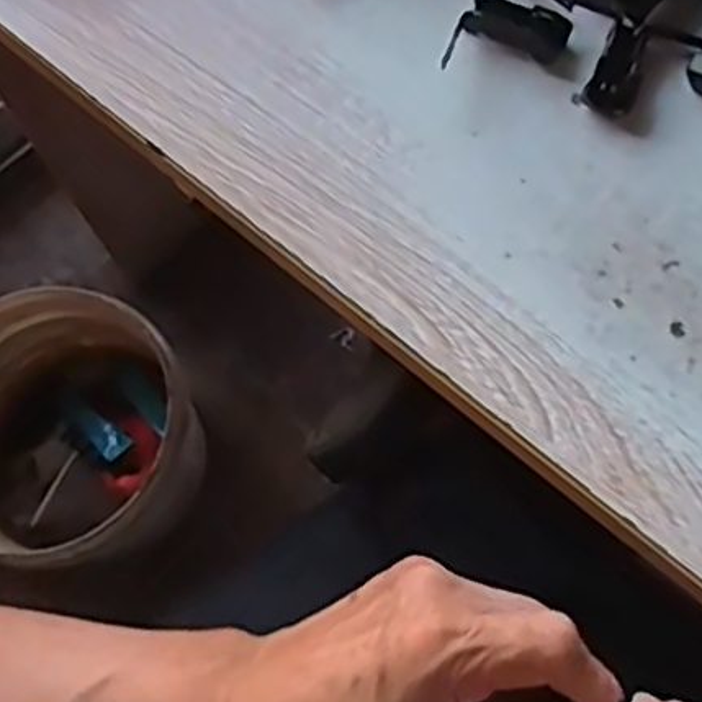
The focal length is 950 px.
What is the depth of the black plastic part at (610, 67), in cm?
42.5
